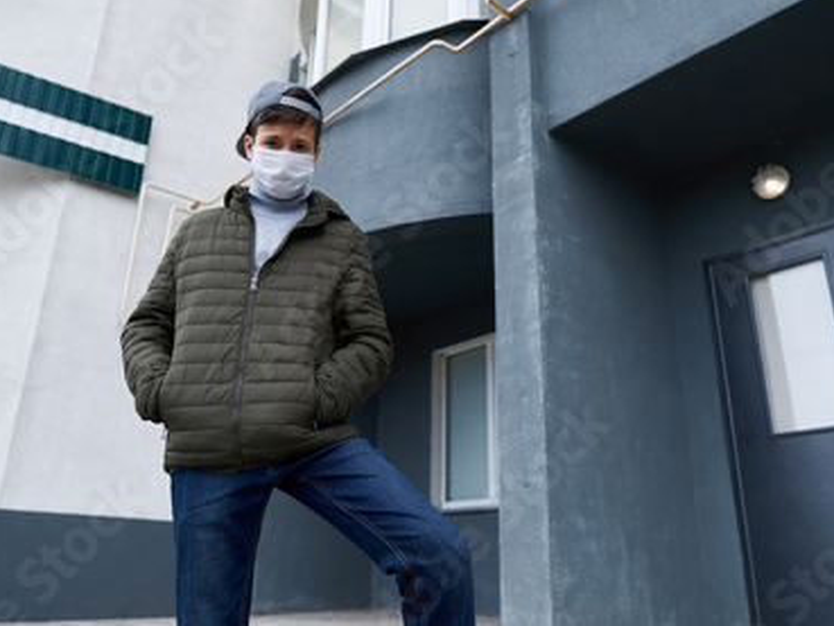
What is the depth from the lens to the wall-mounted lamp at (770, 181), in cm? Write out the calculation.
Edge pixels: (750, 181), (790, 181)
Actual size parallel to the image plane: about 22.6 cm
Size in the image = 790 - 750 = 40 px
Focal length: about 750 px
Distance = focal length * actual size / size in the image = 750 * 22.6 / 40 = 423.8 cm
